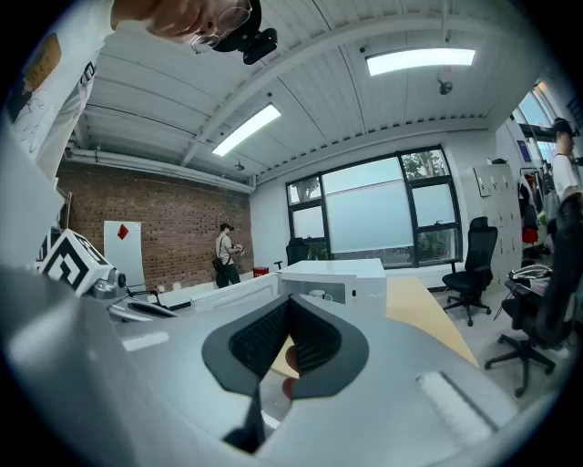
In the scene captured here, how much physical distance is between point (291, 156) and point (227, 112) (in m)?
1.68

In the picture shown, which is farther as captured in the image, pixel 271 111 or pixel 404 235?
pixel 404 235

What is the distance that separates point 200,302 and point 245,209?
3556 mm

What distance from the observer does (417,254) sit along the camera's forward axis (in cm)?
192.9

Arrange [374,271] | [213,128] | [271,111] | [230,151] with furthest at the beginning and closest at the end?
[230,151], [213,128], [271,111], [374,271]

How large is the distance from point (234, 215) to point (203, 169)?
133.0cm

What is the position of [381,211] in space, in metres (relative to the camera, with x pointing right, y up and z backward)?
(1.649, 0.372, -2.286)

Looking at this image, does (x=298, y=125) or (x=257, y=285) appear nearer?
(x=257, y=285)

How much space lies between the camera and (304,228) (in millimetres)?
3178

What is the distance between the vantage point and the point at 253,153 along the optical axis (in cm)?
248.6

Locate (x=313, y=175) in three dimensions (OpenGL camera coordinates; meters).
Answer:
(0.485, 1.259, -2.970)

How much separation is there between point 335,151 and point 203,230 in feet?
10.32

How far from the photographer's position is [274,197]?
338.9 centimetres

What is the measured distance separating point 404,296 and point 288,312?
3.689ft

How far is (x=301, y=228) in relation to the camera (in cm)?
323.4

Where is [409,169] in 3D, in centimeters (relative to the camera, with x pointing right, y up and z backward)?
(215.4, 114.1, -195.4)

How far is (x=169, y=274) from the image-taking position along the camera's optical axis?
2.02 metres

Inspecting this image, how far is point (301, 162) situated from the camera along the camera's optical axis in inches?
108.64

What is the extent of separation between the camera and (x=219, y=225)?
9.861 ft

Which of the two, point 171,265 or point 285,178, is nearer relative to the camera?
point 171,265

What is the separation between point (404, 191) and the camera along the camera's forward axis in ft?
6.72

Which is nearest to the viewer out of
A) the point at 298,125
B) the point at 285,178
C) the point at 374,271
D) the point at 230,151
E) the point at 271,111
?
the point at 374,271

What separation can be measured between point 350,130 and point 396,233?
1990 millimetres
